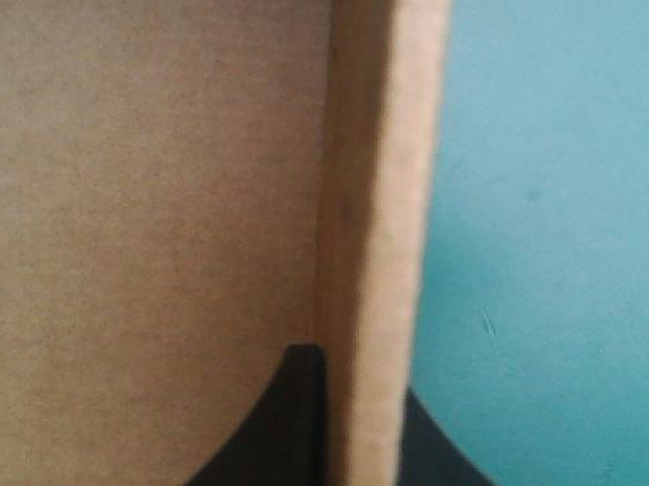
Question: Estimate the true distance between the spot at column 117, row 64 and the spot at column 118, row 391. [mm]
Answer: 78

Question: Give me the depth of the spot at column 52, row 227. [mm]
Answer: 155

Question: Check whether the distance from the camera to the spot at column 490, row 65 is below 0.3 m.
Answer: Yep

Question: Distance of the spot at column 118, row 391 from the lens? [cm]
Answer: 16.3

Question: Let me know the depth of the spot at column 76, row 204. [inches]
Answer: 6.1

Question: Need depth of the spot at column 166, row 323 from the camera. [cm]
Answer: 16.0

